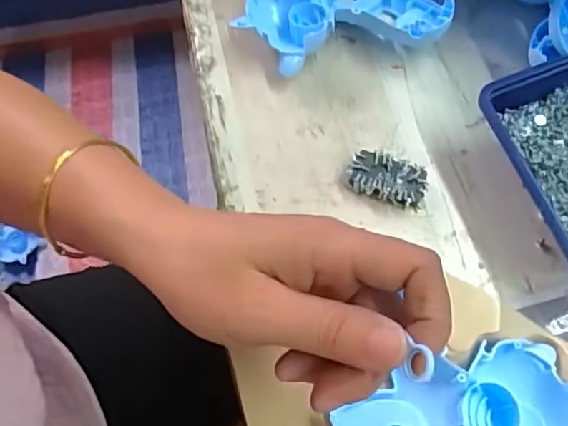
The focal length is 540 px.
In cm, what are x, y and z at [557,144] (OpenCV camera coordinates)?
(18.6, -4.6, 34.5)

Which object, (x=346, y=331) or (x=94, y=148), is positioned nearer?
(x=346, y=331)

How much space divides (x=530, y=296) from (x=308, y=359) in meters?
0.184

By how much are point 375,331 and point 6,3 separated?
1.371 meters

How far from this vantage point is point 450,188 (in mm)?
372

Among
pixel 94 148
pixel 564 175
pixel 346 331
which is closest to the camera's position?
pixel 346 331

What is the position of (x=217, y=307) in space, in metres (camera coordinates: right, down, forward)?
(-0.023, 0.034, 0.210)

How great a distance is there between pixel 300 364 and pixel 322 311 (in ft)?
0.121

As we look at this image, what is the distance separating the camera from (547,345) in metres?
0.303

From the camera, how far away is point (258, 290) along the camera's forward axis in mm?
210

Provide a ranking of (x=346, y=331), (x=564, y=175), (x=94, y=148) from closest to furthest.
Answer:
(x=346, y=331) < (x=94, y=148) < (x=564, y=175)

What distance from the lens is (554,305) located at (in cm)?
33.7

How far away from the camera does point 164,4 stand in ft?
4.253

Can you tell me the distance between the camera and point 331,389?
0.216 meters

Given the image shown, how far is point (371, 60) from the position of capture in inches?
16.79

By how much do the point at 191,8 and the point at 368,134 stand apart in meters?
0.189

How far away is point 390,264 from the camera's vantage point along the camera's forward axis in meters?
0.204

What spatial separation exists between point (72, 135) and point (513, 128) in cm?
26.8

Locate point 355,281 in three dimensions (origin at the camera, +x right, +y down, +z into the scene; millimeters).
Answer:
(29, 25, 212)

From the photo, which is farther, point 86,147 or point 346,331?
point 86,147

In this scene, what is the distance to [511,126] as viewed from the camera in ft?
1.131

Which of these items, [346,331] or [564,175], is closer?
[346,331]

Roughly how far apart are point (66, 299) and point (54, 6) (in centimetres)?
103.1
